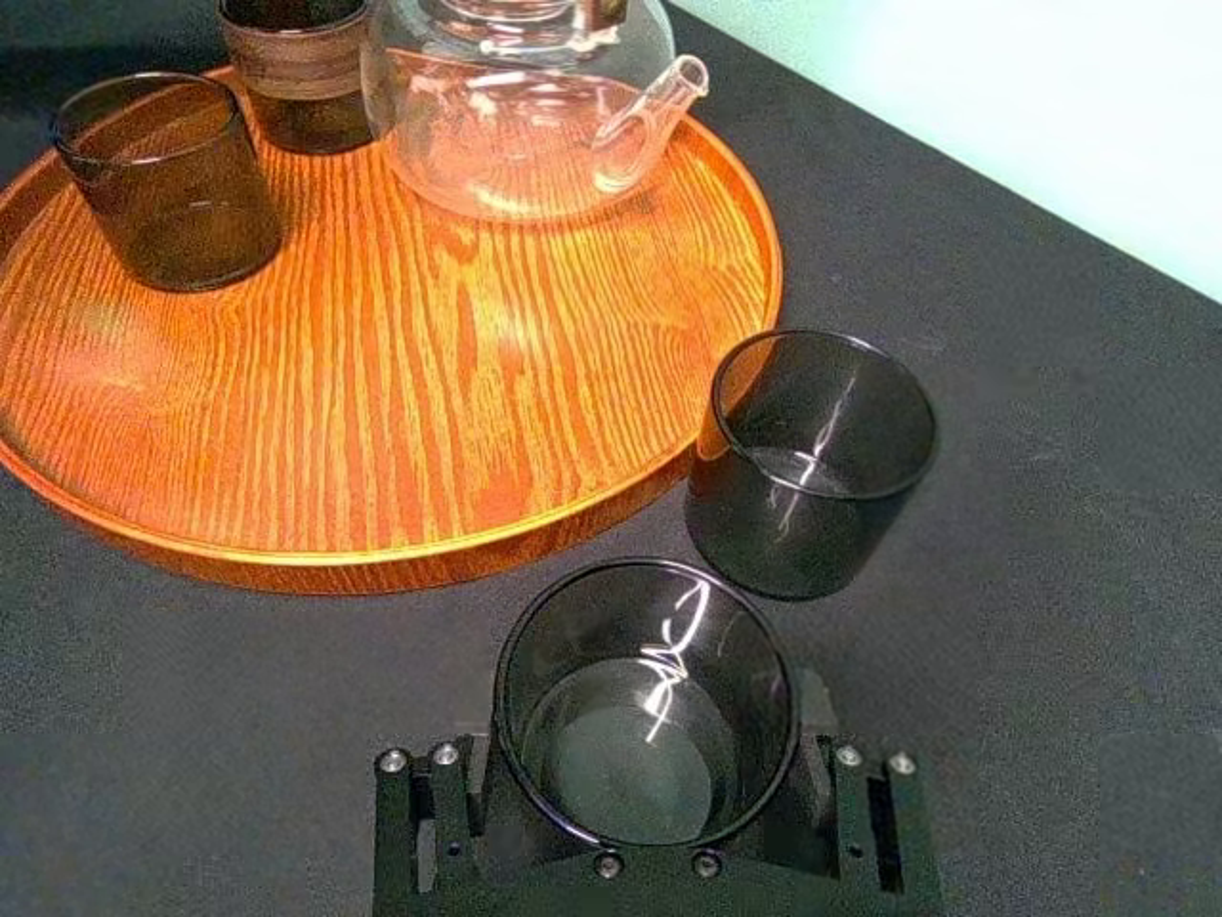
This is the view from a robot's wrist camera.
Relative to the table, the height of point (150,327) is 0.0 cm.
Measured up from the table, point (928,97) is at 1.7 cm.
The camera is 21.3 cm above the table.
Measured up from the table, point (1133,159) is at 3.4 cm.
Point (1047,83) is 4.8 cm above the table.
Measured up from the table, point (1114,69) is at 6.4 cm.
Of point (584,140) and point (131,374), point (584,140) is higher.
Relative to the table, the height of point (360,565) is 1.8 cm.
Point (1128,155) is 3.5 cm above the table.
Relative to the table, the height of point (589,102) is 6.2 cm.
